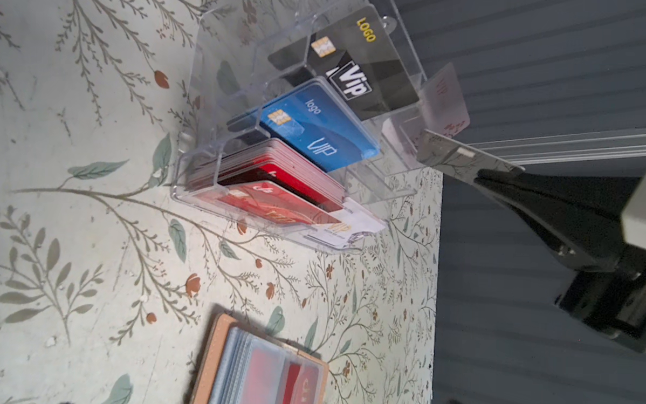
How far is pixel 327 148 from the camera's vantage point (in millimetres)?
226

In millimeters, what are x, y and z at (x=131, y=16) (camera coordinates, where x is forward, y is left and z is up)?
(163, 92, 83)

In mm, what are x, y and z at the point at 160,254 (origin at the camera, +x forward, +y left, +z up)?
(175, 84, -25)

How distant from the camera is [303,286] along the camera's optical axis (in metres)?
0.307

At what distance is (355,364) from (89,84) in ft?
1.178

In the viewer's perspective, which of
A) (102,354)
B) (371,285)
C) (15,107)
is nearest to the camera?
(15,107)

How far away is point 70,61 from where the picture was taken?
136 millimetres

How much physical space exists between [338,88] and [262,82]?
5.9cm

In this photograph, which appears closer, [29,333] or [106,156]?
[29,333]

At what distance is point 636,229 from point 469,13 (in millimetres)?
450

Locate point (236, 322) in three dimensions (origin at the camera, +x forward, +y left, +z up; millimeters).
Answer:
(224, 56, -72)

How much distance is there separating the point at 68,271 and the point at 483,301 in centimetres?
78.8

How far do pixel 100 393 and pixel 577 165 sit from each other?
87.9 cm

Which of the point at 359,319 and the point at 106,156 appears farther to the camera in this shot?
the point at 359,319

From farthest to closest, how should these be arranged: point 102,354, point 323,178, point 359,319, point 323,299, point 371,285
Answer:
point 371,285, point 359,319, point 323,299, point 323,178, point 102,354

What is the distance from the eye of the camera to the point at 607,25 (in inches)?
21.11

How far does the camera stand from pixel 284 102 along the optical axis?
178 mm

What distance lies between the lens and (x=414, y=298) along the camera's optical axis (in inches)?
24.44

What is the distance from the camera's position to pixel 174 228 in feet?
0.605

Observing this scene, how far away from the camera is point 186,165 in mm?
185

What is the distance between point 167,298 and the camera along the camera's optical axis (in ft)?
0.585

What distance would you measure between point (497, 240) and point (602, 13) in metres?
0.408
